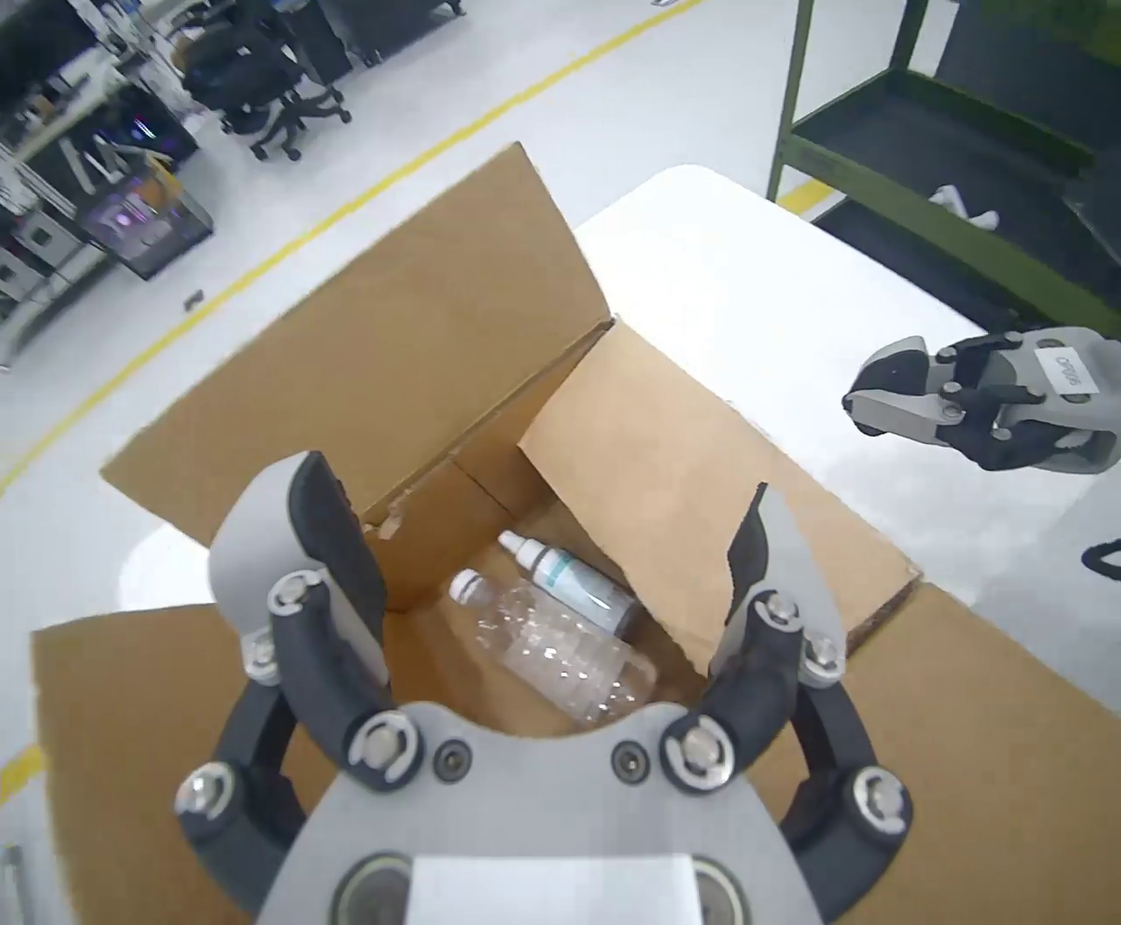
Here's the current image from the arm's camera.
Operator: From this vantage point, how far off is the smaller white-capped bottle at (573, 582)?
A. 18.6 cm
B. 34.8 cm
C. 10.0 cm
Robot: B
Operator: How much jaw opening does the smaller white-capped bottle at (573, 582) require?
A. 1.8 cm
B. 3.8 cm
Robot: B
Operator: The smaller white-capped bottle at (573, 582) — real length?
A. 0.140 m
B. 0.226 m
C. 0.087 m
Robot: A
